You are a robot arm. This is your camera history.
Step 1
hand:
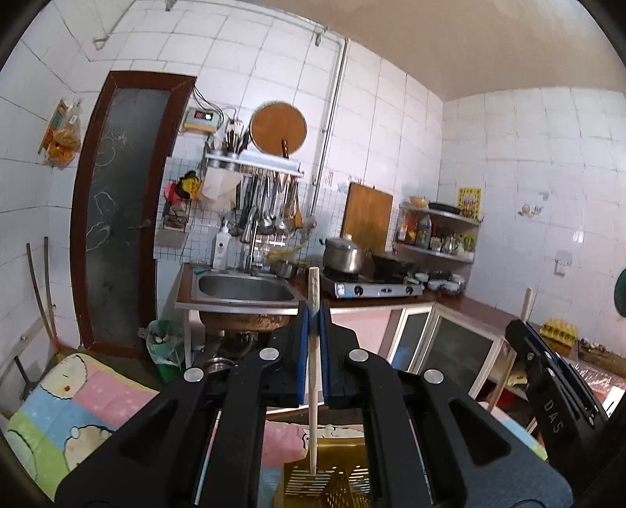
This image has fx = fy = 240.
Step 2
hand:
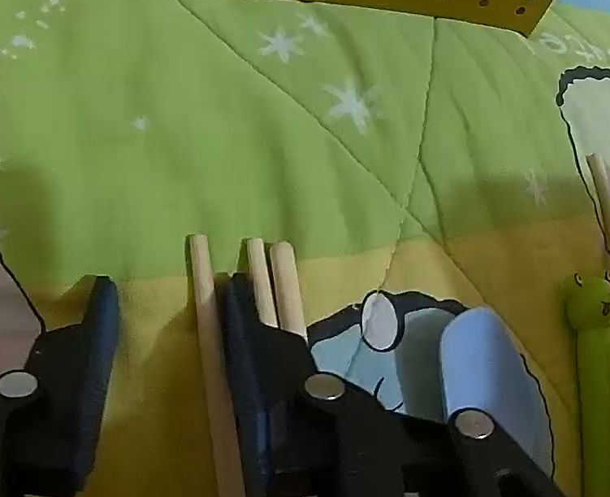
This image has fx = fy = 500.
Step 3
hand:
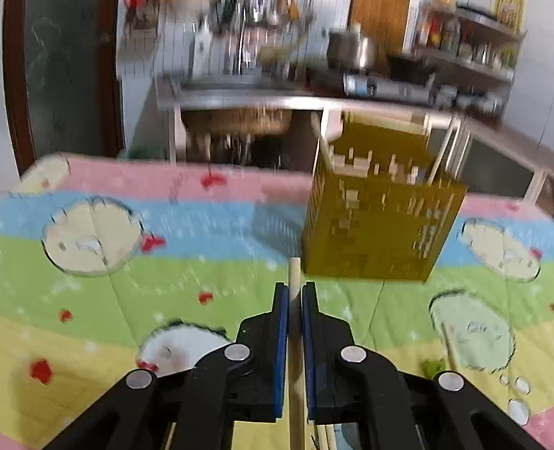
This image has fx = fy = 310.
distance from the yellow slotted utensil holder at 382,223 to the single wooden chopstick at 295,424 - 0.8 feet
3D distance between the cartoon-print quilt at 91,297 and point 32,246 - 0.4 feet
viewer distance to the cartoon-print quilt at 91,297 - 0.9 feet
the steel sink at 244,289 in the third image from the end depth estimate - 3.6 feet
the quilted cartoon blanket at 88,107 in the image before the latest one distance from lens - 0.4 feet
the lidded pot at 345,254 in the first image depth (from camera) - 4.3 feet
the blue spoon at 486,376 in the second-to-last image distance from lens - 0.4 feet
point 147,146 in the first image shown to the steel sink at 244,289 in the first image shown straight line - 3.3 feet
